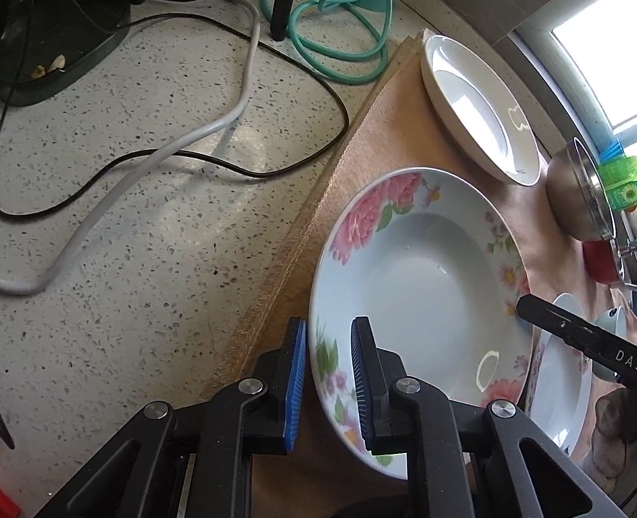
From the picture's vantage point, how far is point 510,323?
0.179 m

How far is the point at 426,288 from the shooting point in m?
0.175

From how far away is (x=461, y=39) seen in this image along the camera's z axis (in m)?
0.355

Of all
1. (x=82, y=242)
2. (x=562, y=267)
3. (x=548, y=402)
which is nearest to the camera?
(x=82, y=242)

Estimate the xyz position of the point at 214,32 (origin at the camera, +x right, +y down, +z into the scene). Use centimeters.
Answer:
(-8.4, -17.6, 18.8)

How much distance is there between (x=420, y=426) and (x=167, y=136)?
0.185m

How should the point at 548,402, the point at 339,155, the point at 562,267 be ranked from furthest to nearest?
the point at 562,267 → the point at 548,402 → the point at 339,155

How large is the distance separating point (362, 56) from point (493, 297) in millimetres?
234

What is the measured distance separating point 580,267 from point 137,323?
0.484 meters

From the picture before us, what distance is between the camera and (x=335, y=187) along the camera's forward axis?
0.159m

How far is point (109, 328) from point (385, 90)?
22.3cm

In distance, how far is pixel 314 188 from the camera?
6.82 inches

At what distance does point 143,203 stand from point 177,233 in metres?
0.026

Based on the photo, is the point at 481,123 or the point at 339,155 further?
the point at 481,123

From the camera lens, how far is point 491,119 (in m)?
0.277

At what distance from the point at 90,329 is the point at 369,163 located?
180 mm

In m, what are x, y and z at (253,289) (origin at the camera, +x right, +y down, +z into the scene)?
(-0.035, 0.016, 0.164)

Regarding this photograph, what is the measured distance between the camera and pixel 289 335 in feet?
0.339

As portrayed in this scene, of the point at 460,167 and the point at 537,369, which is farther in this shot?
the point at 460,167

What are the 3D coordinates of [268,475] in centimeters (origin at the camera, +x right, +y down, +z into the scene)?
(-2.5, 10.7, 12.6)

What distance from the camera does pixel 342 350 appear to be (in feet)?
0.446

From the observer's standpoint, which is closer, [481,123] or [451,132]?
[451,132]

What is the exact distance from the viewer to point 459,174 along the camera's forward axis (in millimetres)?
219
